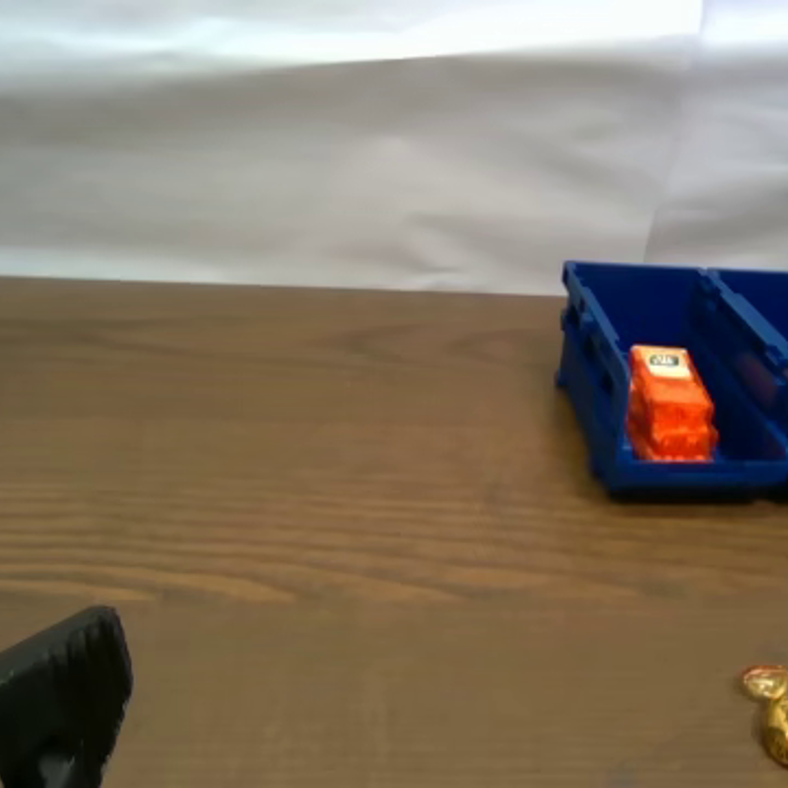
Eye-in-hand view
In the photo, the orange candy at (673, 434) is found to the right of the gripper.
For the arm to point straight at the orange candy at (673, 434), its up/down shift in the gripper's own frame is 5 inches down.
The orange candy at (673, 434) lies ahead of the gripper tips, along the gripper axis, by 11 inches.
